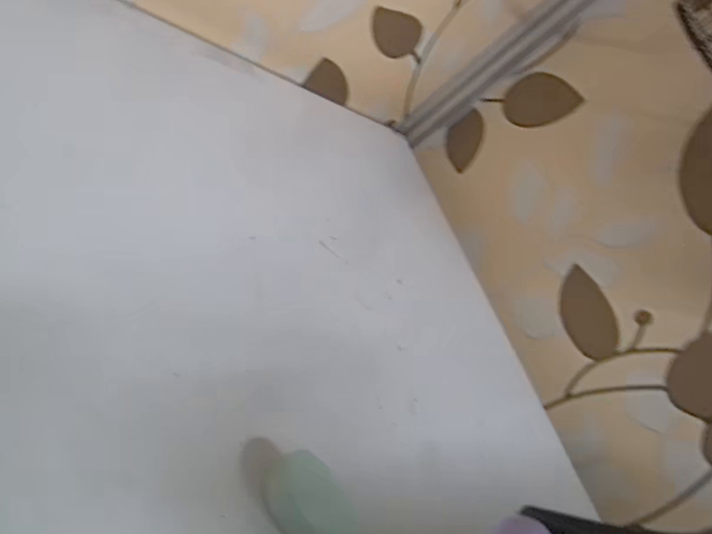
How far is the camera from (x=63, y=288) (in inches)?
11.73

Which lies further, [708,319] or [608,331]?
[608,331]

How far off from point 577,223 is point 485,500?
0.40 meters

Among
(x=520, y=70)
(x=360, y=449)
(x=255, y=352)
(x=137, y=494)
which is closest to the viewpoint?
(x=137, y=494)

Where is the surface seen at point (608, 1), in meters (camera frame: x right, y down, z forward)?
(0.299, -0.311, 0.831)

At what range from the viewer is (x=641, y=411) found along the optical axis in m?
0.77

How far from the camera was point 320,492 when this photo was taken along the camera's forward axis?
0.35 m

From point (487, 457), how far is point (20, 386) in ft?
1.46

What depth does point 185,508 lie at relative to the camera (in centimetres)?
29.6

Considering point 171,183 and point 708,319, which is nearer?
point 171,183

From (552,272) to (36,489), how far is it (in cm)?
71.4

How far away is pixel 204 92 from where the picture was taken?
0.52 metres

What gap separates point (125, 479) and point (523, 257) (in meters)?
0.68

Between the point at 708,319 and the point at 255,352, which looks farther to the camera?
the point at 708,319

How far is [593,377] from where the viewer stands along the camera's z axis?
80.1 centimetres

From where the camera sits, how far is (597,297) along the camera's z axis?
80.6cm

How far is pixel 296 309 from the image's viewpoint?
1.524 feet

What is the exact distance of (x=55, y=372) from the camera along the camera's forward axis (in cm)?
27.1

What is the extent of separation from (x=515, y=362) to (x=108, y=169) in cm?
54.4

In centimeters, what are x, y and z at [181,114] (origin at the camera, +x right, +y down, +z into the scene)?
(-14.8, -12.0, 47.4)

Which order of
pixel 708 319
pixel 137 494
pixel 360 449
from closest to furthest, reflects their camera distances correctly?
pixel 137 494 → pixel 360 449 → pixel 708 319

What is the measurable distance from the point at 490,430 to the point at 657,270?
0.30m

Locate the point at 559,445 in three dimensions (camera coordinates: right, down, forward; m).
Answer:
(0.213, 0.186, 0.731)
